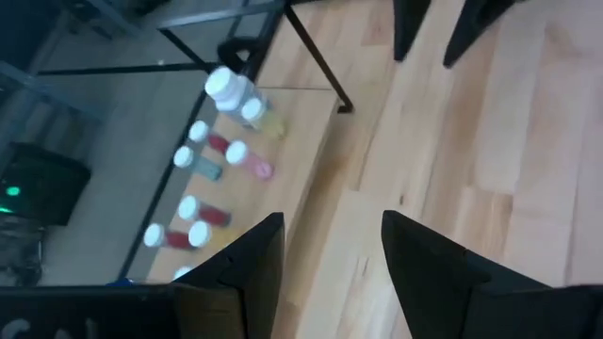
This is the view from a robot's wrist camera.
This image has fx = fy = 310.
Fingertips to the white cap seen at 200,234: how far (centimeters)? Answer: It's 24.5cm.
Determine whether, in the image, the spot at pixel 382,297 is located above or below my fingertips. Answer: In the image, the spot at pixel 382,297 is below the fingertips.
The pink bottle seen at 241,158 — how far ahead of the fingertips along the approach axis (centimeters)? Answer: Around 22.1cm forward.
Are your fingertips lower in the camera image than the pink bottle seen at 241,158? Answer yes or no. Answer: Yes.
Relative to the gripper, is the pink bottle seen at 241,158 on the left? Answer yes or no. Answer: yes
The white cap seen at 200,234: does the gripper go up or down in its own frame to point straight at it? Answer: Shift down.
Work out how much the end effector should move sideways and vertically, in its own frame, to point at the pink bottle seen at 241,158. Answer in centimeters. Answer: Move 7.9cm left and 4.4cm down.
